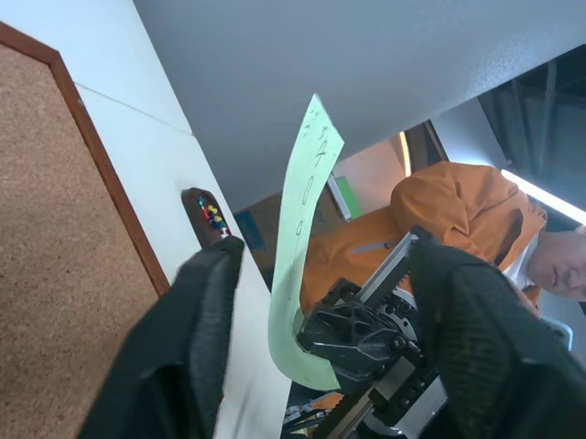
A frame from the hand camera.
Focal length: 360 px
Would you say the point at (160, 89) or the point at (104, 170) is farther from the camera?
A. the point at (104, 170)
B. the point at (160, 89)
Answer: B. the point at (160, 89)
Along the viewing direction, how far away is the point at (44, 141)?
A. 12.1 centimetres
B. 21.5 centimetres
C. 68.1 centimetres
D. 38.3 centimetres
Answer: B. 21.5 centimetres
How far off is the point at (105, 91) from whoever took this picture?
A. 34.5 centimetres
B. 21.2 centimetres
Answer: A. 34.5 centimetres
what's the real distance the point at (105, 91) to the point at (160, 89)
A. 12.1 centimetres
B. 19.4 centimetres
Answer: B. 19.4 centimetres
Which is the closer of the two, the point at (429, 225) or the point at (74, 213)?
A. the point at (429, 225)
B. the point at (74, 213)
Answer: B. the point at (74, 213)
